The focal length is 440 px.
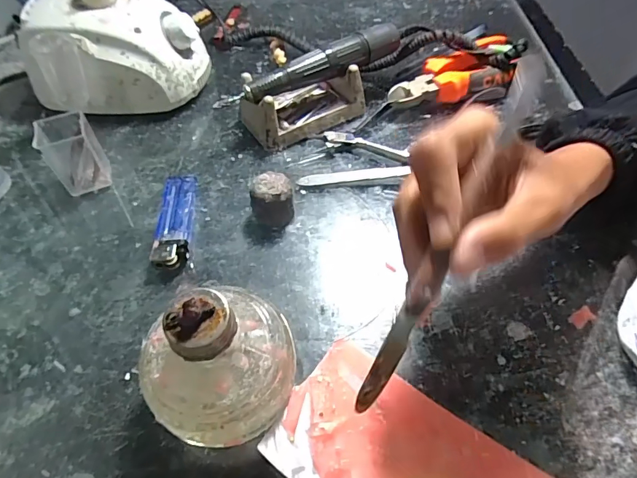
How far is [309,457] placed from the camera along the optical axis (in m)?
0.21

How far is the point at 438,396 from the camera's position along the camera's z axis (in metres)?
0.24

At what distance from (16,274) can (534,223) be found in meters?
0.32

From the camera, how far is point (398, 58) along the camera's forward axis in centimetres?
41.5

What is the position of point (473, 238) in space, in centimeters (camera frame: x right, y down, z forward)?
(6.3, 0.0, 17.9)

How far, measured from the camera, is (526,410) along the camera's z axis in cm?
23.4

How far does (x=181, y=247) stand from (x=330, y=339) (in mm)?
117

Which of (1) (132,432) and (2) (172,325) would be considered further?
(1) (132,432)

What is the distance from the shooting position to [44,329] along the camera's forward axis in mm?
269

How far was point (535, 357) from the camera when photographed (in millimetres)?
252

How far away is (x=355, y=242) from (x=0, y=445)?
23.5cm

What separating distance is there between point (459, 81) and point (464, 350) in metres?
0.25

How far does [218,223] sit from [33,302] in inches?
5.10

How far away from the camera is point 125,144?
14.88 inches

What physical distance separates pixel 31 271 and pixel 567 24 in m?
1.07

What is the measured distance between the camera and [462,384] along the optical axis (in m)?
0.24

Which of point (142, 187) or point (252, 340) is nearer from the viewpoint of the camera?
point (252, 340)

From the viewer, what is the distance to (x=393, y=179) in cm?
33.6

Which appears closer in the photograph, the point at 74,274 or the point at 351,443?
the point at 351,443

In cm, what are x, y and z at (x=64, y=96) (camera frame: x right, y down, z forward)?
(-21.0, -11.8, 35.7)

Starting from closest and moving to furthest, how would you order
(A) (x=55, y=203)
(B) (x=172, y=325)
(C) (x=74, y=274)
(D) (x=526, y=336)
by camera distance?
1. (B) (x=172, y=325)
2. (D) (x=526, y=336)
3. (C) (x=74, y=274)
4. (A) (x=55, y=203)

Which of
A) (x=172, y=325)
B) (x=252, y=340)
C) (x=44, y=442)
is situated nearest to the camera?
(x=172, y=325)

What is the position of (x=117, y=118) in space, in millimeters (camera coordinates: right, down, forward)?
(-184, -110, 395)
